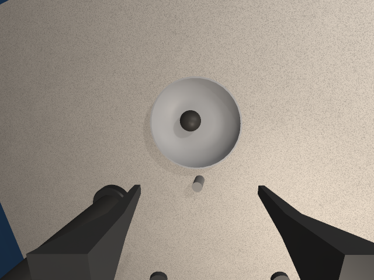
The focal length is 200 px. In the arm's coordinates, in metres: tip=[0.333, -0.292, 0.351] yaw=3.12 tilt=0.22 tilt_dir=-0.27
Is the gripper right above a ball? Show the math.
Ball: pixel (190, 121)
Going straight down, the gripper lands at: (219, 129)
Error right in the picture ≈ -0.050 m
Error up in the picture ≈ 0.019 m
Picture right, in the arm's axes = (cos(yaw), sin(yaw)) = (cos(3.12), sin(3.12)) = (-1.000, 0.022)
Picture up, in the arm's axes = (-sin(yaw), cos(yaw)) = (-0.022, -1.000)
Move = error right · picture right + error up · picture up = -0.050 · (-1.000, 0.022) + 0.019 · (-0.022, -1.000) = (0.050, -0.020) m
New position = tip + move = (0.333, -0.292) + (0.050, -0.020) = (0.383, -0.312) m
Distance to move = √(0.050² + (-0.020)²) = 0.054 m
Lined up (within 0.02 m)? 0.054 ≥ 0.02, so no
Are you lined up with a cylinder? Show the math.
Cylinder: pixel (198, 184)
Going straight down, the gripper lands at: (219, 129)
Error right in the picture ≈ -0.033 m
Error up in the picture ≈ -0.103 m
Picture right, in the arm's axes = (cos(yaw), sin(yaw)) = (cos(3.12), sin(3.12)) = (-1.000, 0.022)
Picture up, in the arm's axes = (-sin(yaw), cos(yaw)) = (-0.022, -1.000)
Move = error right · picture right + error up · picture up = -0.033 · (-1.000, 0.022) + (-0.103) · (-0.022, -1.000) = (0.035, 0.102) m
New position = tip + move = (0.333, -0.292) + (0.035, 0.102) = (0.368, -0.190) m
Distance to move = √(0.035² + 0.102²) = 0.108 m
Lined up (within 0.02 m)? 0.108 ≥ 0.02, so no
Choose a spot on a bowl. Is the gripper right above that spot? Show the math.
Bowl: pixel (211, 129)
Going straight down, the gripper lands at: (219, 129)
Error right in the picture ≈ -0.014 m
Error up in the picture ≈ -0.001 m
Picture right, in the arm's axes = (cos(yaw), sin(yaw)) = (cos(3.12), sin(3.12)) = (-1.000, 0.022)
Picture up, in the arm's axes = (-sin(yaw), cos(yaw)) = (-0.022, -1.000)
Move = error right · picture right + error up · picture up = -0.014 · (-1.000, 0.022) + (-0.001) · (-0.022, -1.000) = (0.014, 0.001) m
New position = tip + move = (0.333, -0.292) + (0.014, 0.001) = (0.347, -0.291) m
Distance to move = √(0.014² + 0.001²) = 0.014 m
Lined up (within 0.02 m)? 0.014 < 0.02, so yes
